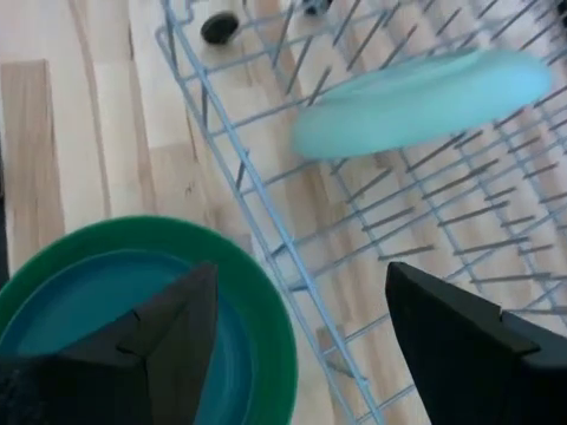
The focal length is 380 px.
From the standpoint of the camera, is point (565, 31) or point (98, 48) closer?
point (98, 48)

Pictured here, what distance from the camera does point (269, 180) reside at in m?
0.408

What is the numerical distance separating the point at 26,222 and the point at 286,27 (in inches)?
13.70

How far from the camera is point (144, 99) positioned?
1.311 ft

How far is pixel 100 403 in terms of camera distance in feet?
0.147

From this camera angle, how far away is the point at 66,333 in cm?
30.1

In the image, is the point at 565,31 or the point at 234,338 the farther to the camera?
the point at 565,31

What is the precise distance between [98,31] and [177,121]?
13.4 cm

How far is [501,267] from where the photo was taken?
17.35 inches

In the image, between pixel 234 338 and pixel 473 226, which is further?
pixel 473 226

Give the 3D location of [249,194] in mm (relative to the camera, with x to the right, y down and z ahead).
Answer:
(-36, -19, 399)

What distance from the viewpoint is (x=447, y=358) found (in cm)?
7.8

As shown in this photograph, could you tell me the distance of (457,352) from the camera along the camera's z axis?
0.074 m

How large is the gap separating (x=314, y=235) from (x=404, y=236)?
10.3 cm

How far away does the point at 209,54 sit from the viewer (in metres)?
0.428

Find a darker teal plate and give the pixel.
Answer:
(113, 312)

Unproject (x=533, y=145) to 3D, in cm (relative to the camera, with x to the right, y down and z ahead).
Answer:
(31.6, -8.4, 49.4)

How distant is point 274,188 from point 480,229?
9.61 inches
